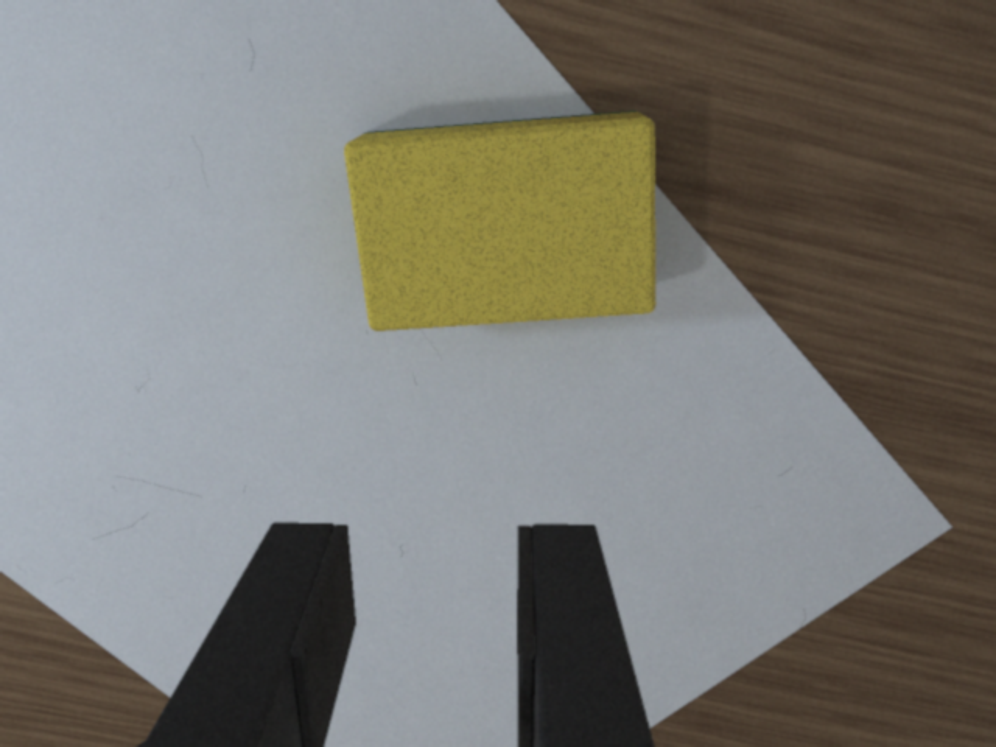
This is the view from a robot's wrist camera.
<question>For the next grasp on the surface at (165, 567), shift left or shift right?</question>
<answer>Left</answer>
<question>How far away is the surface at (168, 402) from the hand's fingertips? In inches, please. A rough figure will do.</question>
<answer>Around 12 in</answer>
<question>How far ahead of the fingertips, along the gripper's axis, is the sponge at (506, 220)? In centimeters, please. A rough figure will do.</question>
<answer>Around 21 cm</answer>
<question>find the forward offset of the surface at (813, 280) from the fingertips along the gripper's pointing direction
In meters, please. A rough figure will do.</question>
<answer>Around 0.24 m</answer>
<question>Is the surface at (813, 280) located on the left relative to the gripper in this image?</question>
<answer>No</answer>
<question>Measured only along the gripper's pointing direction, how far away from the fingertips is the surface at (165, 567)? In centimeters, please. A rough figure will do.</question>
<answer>Around 24 cm</answer>
